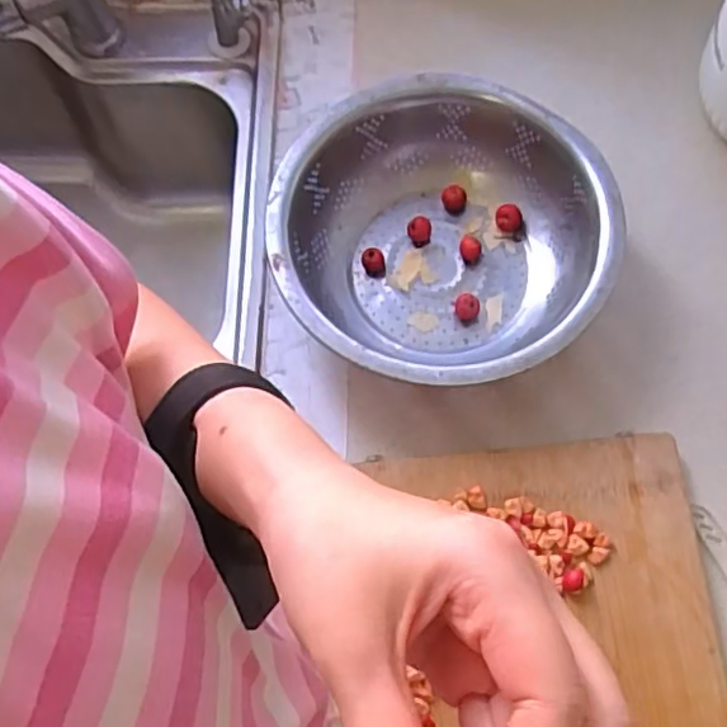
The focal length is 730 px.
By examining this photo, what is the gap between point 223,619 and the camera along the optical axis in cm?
27.3

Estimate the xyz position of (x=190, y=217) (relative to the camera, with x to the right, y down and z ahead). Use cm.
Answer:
(-19.8, -16.7, 89.6)

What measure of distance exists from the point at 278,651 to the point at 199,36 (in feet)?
2.125

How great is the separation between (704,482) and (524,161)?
12.38 inches

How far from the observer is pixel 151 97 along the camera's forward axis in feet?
2.571

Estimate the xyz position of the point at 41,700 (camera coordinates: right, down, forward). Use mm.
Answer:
(-92, 98, 208)

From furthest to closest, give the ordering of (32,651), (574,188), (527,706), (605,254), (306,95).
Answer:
1. (306,95)
2. (574,188)
3. (605,254)
4. (32,651)
5. (527,706)

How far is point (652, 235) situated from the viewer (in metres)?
0.662

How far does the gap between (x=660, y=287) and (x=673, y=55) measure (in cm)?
25.8

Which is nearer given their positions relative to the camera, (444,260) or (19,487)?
(19,487)

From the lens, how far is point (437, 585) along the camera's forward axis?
179 mm

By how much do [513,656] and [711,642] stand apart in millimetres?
422

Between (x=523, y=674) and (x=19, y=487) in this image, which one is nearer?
(x=523, y=674)

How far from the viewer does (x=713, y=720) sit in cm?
47.6

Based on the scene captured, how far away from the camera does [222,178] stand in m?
0.862

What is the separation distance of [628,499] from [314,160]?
14.65 inches

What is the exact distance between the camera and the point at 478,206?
0.673 m

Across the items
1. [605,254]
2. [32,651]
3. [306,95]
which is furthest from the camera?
[306,95]

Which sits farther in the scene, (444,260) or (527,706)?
(444,260)

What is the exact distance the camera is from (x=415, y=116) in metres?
0.648

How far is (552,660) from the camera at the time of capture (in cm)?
16.2

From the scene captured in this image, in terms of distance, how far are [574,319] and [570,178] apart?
0.512 feet

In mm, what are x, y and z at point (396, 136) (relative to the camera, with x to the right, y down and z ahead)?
(32, -195, 659)
